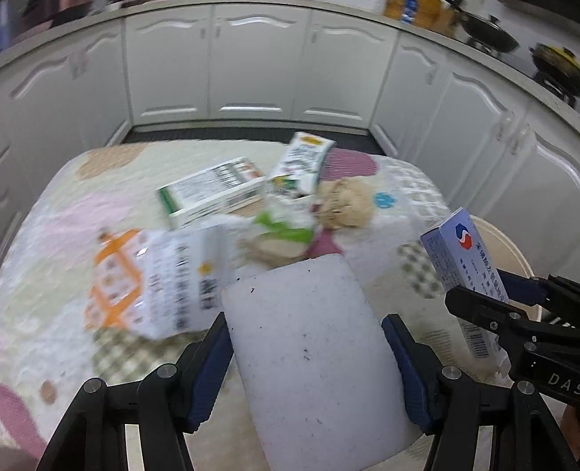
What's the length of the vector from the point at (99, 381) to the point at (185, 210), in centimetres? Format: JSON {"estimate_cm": 19.0}
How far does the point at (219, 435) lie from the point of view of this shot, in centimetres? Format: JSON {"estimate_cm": 14.1}
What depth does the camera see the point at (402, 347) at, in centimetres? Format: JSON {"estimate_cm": 8.6}
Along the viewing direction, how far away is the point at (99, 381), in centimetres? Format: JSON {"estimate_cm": 6.4}
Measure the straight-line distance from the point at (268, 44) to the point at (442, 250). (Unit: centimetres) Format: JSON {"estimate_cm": 134.3}
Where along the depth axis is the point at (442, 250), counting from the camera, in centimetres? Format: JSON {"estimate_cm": 14.9}
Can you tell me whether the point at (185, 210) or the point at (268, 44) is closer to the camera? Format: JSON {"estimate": "point at (185, 210)"}
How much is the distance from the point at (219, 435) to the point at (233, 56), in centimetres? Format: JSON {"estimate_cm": 142.5}
